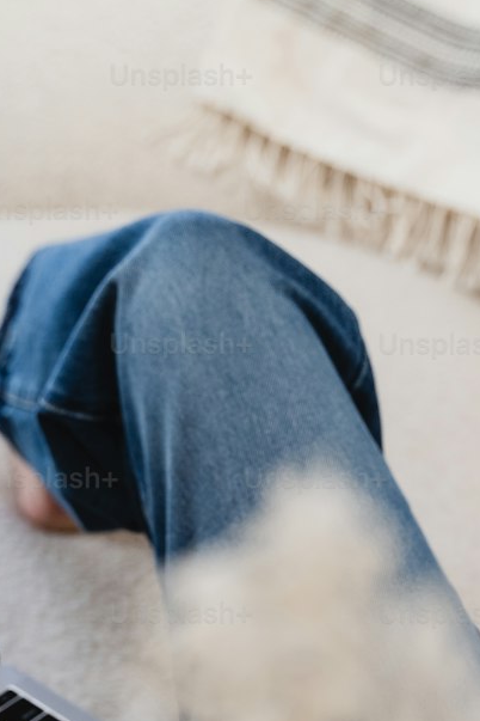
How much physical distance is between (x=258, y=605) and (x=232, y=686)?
0.05 meters

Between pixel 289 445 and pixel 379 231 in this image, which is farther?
pixel 379 231

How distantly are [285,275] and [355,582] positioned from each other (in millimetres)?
222

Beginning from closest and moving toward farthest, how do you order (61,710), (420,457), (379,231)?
(61,710) → (420,457) → (379,231)

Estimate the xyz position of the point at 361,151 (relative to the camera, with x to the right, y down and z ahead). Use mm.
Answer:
(111, -189, 1319)

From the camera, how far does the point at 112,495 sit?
995 millimetres

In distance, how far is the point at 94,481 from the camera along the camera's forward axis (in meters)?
0.99

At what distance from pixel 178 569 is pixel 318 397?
0.14m

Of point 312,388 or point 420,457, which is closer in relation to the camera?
point 312,388

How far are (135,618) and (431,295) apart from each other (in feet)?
1.46

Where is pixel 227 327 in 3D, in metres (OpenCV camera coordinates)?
(-0.01, -0.02, 0.92)

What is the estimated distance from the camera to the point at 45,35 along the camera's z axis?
52.6 inches

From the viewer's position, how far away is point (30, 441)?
3.32ft

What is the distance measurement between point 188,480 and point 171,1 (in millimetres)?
631

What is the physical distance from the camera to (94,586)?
1025 mm

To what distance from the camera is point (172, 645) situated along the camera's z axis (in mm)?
938

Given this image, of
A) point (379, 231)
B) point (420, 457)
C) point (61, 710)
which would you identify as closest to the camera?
point (61, 710)

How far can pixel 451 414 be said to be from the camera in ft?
3.79

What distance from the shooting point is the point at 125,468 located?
99cm

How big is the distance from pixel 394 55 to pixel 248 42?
0.14 metres

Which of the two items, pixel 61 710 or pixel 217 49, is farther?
pixel 217 49

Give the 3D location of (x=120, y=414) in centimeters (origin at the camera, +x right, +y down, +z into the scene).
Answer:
(-8, 4, 98)

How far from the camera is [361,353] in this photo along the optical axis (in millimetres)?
1001
